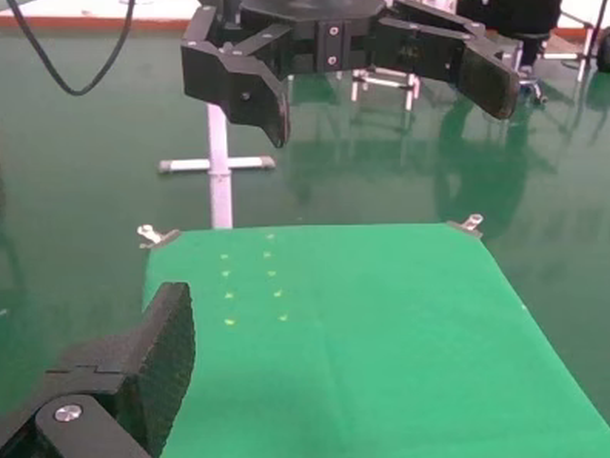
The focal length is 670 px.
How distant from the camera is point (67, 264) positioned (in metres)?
2.410

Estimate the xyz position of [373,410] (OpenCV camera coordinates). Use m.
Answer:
(0.089, 0.235, 0.851)

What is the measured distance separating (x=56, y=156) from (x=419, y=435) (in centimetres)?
277.1

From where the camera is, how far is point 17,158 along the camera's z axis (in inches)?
125.60

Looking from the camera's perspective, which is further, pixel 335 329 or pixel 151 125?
pixel 151 125

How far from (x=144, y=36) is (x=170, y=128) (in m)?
1.759

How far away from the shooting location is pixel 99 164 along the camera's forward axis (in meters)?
3.125

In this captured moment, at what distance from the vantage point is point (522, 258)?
8.669 ft

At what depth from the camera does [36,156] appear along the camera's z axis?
320.9cm

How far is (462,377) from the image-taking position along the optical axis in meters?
0.898

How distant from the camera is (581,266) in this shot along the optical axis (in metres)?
2.561

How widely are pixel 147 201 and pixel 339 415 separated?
2.091 m

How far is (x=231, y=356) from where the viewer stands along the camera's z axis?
0.964 metres

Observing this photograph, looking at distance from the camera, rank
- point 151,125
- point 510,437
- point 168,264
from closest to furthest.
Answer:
1. point 510,437
2. point 168,264
3. point 151,125

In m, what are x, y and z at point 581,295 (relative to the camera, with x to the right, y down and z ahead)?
(1.027, 0.245, 2.400)

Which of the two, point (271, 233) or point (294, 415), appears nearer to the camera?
point (294, 415)

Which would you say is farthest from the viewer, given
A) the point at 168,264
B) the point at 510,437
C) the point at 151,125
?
the point at 151,125

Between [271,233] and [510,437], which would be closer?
[510,437]

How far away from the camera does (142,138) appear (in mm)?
3370

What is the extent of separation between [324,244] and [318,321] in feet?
0.747

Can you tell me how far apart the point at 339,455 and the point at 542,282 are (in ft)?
6.245

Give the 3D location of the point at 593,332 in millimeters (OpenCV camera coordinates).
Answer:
(991, 353, 2205)

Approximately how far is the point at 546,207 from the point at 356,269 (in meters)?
2.100
